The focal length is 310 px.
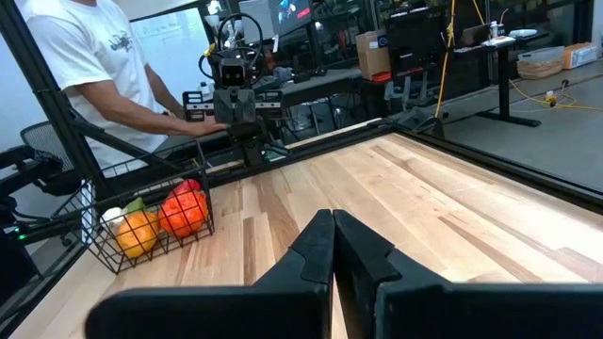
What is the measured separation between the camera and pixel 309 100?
1079 mm

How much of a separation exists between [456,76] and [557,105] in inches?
47.09

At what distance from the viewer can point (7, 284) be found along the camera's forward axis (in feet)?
7.341

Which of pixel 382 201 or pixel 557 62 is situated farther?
pixel 557 62

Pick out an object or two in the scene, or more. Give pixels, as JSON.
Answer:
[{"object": "white shirt", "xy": [89, 65]}]

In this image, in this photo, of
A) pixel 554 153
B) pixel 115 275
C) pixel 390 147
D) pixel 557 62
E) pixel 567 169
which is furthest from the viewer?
pixel 557 62

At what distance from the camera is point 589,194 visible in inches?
13.89

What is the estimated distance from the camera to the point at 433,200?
45.1 cm

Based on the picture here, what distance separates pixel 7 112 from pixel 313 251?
3.923 m

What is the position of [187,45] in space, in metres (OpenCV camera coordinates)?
(-1.219, -1.265, 3.064)

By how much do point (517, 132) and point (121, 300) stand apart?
338.8 cm

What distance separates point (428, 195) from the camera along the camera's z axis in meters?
0.469

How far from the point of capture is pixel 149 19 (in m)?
2.929

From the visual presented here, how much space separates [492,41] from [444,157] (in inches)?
118.59

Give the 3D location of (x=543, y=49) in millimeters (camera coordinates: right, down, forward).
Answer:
(3147, -1621, 4029)

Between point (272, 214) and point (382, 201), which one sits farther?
point (272, 214)

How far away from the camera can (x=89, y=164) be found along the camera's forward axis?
0.673 meters

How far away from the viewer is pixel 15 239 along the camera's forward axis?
697 millimetres
